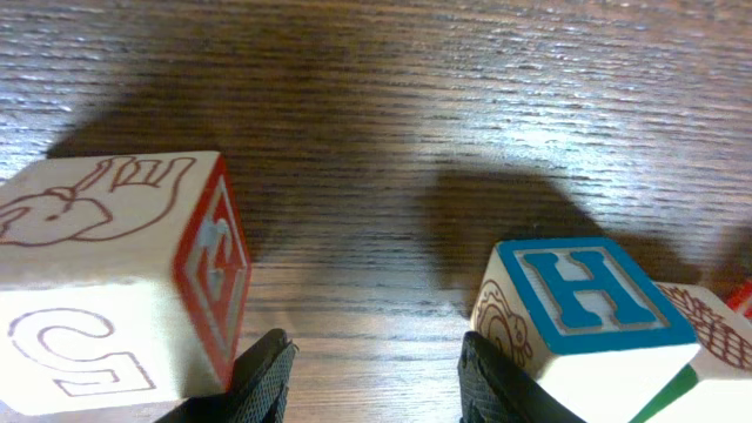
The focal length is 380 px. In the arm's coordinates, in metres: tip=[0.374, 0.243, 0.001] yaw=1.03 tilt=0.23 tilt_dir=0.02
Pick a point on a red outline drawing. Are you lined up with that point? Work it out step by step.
Red outline drawing: at (491, 315)
Spot straight below the gripper: (368, 326)
Offset right in the image: about 0.027 m
Offset up in the image: about 0.014 m
Image right, in the arm's axes = (cos(yaw), sin(yaw)) = (cos(1.03), sin(1.03)) = (0.515, 0.857)
Image up, in the arm's axes = (-sin(yaw), cos(yaw)) = (-0.857, 0.515)
Move = offset right * image right + offset up * image up = 0.027 * (0.515, 0.857) + 0.014 * (-0.857, 0.515) = (0.002, 0.030) m
Target = tip + move = (0.374, 0.243) + (0.002, 0.030) = (0.376, 0.273) m
Length of the move = sqrt(0.002^2 + 0.030^2) = 0.030 m
Lined up (within 0.02 m)? 0.030 >= 0.02, so no
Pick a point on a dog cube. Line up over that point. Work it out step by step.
Dog cube: at (572, 311)
Spot straight below the gripper: (368, 326)
Offset right in the image: about 0.037 m
Offset up in the image: about 0.027 m
Image right, in the arm's axes = (cos(yaw), sin(yaw)) = (cos(1.03), sin(1.03)) = (0.515, 0.857)
Image up, in the arm's axes = (-sin(yaw), cos(yaw)) = (-0.857, 0.515)
Move = offset right * image right + offset up * image up = 0.037 * (0.515, 0.857) + 0.027 * (-0.857, 0.515) = (-0.004, 0.046) m
Target = tip + move = (0.374, 0.243) + (-0.004, 0.046) = (0.370, 0.289) m
Length of the move = sqrt((-0.004)^2 + 0.046^2) = 0.046 m
Already lined up (within 0.02 m)? 0.046 >= 0.02, so no
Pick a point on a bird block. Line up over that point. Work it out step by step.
Bird block: at (706, 395)
Spot straight below the gripper: (368, 326)
Offset right in the image: about 0.070 m
Offset up in the image: about 0.004 m
Image right, in the arm's axes = (cos(yaw), sin(yaw)) = (cos(1.03), sin(1.03)) = (0.515, 0.857)
Image up, in the arm's axes = (-sin(yaw), cos(yaw)) = (-0.857, 0.515)
Move = offset right * image right + offset up * image up = 0.070 * (0.515, 0.857) + 0.004 * (-0.857, 0.515) = (0.033, 0.062) m
Target = tip + move = (0.374, 0.243) + (0.033, 0.062) = (0.407, 0.305) m
Length of the move = sqrt(0.033^2 + 0.062^2) = 0.070 m
Already lined up (within 0.02 m)? 0.070 >= 0.02, so no
